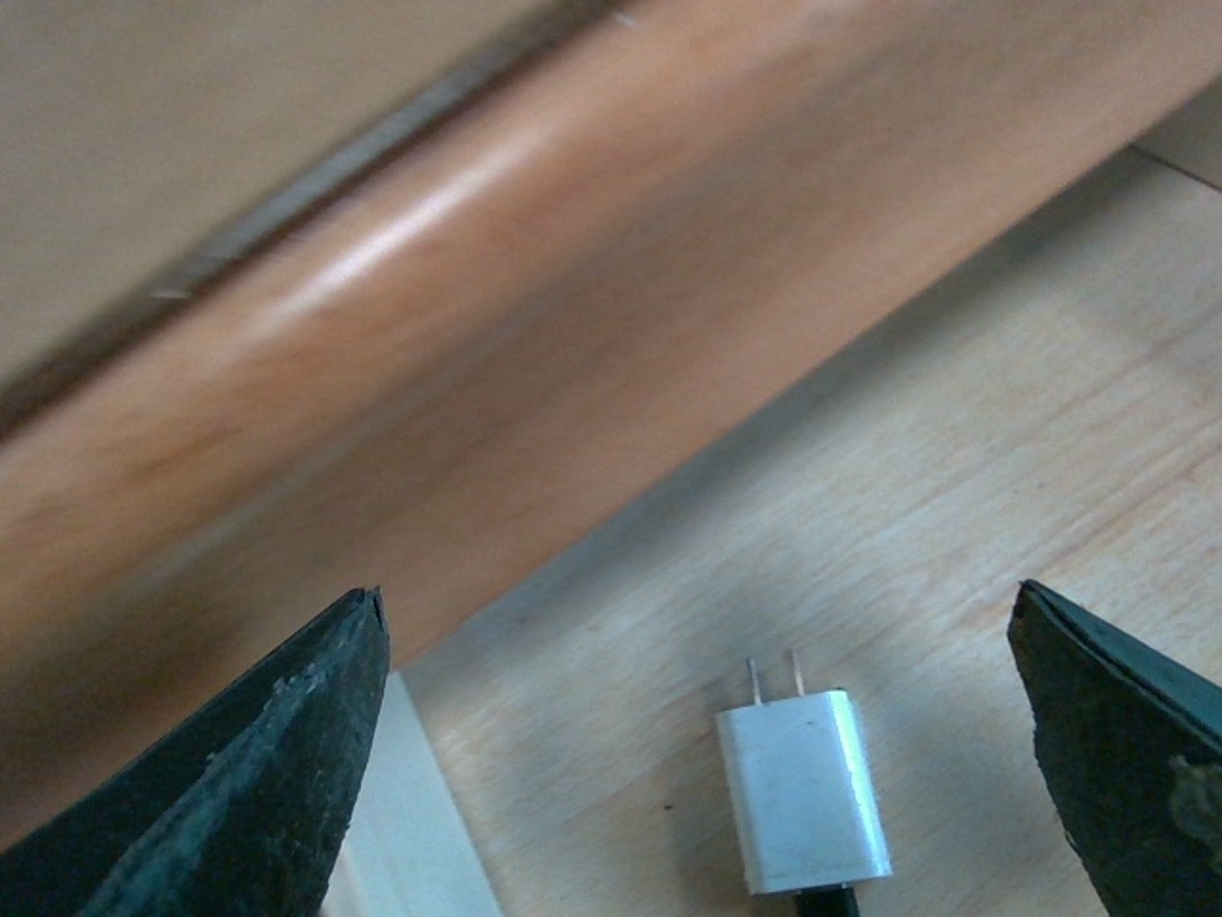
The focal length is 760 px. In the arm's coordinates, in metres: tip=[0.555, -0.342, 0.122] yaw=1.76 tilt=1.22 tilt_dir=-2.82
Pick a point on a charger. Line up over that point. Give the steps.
Charger: at (802, 793)
Spot straight below the gripper: (805, 848)
Offset right in the picture ≈ 0.002 m
Offset up in the picture ≈ 0.014 m
Picture right, in the arm's axes = (cos(yaw), sin(yaw)) = (cos(1.76), sin(1.76)) = (-0.188, 0.982)
Picture up, in the arm's axes = (-sin(yaw), cos(yaw)) = (-0.982, -0.188)
Move = offset right · picture right + offset up · picture up = 0.002 · (-0.188, 0.982) + 0.014 · (-0.982, -0.188) = (-0.014, -0.001) m
Target = tip + move = (0.555, -0.342) + (-0.014, -0.001) = (0.541, -0.343) m
Distance to move = √((-0.014)² + (-0.001)²) = 0.014 m
Lined up before the move (within 0.02 m)? 0.014 < 0.02, so yes
